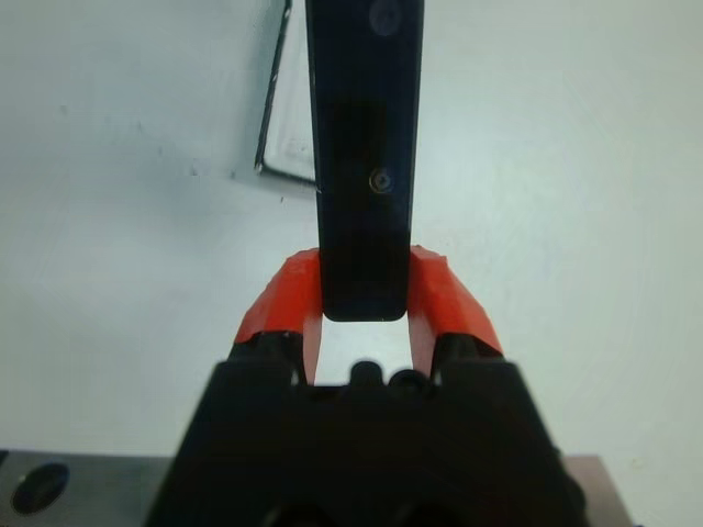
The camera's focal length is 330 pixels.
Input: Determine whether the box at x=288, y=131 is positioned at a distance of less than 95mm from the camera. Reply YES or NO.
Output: NO
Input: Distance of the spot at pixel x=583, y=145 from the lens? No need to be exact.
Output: Depth: 23cm.
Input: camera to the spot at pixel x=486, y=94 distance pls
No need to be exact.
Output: The depth is 21cm.
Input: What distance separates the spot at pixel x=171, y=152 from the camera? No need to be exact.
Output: The depth is 17cm.
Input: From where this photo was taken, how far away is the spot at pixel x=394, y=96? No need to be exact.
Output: I'd say 9cm.
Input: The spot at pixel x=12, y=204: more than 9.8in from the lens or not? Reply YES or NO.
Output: NO
